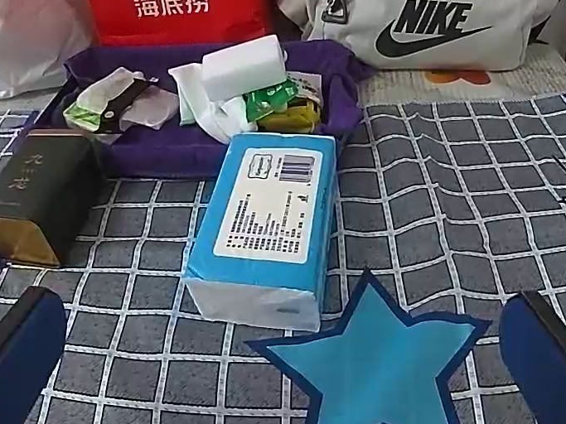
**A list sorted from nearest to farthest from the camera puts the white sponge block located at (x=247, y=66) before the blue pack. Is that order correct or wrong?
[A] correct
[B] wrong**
B

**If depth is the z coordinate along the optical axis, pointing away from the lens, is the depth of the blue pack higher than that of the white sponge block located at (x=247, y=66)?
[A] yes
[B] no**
B

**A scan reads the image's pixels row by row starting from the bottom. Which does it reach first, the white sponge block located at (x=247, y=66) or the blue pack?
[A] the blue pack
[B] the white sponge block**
A

